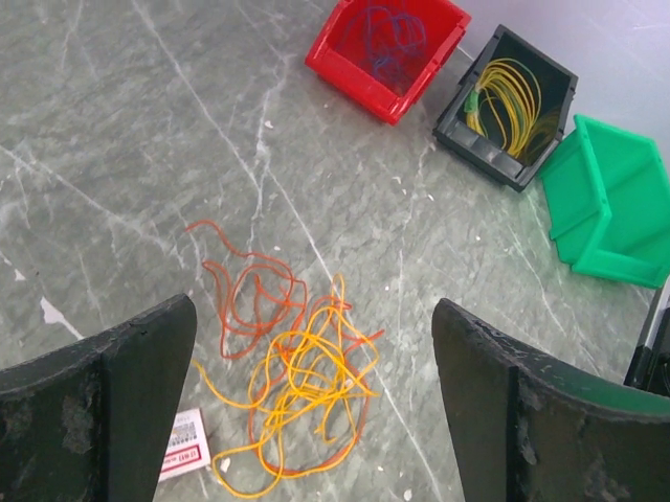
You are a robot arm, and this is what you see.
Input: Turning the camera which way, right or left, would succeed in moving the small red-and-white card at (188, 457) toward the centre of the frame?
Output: left
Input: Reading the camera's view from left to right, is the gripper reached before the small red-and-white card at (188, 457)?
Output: no
